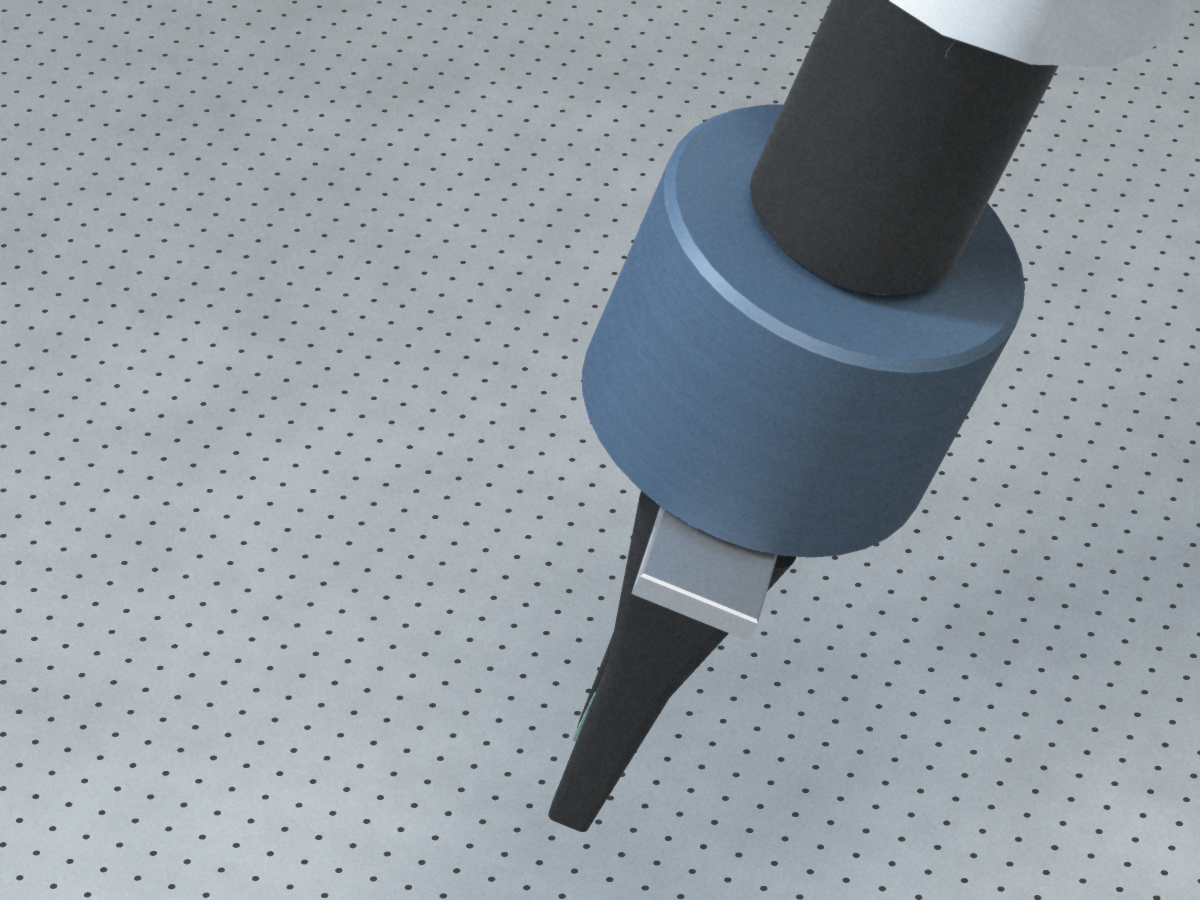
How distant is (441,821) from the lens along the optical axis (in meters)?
1.27

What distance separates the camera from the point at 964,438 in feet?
4.77

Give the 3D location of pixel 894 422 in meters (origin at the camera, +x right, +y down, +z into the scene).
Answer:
(0.054, -0.005, 0.637)

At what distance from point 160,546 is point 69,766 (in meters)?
0.13

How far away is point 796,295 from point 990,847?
0.66 meters

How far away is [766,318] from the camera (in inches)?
24.54

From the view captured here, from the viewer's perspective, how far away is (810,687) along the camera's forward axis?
1.33m

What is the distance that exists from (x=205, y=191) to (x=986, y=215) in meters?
0.98

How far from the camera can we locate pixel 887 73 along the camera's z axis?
60.1 cm

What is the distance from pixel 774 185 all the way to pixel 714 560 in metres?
0.07

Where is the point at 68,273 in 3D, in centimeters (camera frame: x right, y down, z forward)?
(-23.6, -7.9, 155.1)

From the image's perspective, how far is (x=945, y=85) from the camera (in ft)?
1.96

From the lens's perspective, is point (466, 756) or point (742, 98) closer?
point (466, 756)

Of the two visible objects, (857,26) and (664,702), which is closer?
(857,26)

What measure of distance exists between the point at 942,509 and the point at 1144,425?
10.5 centimetres

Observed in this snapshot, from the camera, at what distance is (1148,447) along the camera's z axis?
4.748ft

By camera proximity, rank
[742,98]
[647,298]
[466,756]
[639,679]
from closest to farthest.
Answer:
[647,298] < [639,679] < [466,756] < [742,98]

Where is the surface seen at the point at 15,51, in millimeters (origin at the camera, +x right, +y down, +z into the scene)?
(-285, -195, 1702)

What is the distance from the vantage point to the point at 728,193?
25.35 inches

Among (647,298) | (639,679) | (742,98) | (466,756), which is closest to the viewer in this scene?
(647,298)

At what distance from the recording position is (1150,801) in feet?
4.20

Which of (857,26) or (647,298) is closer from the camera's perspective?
(857,26)

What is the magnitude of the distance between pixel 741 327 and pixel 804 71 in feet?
0.15
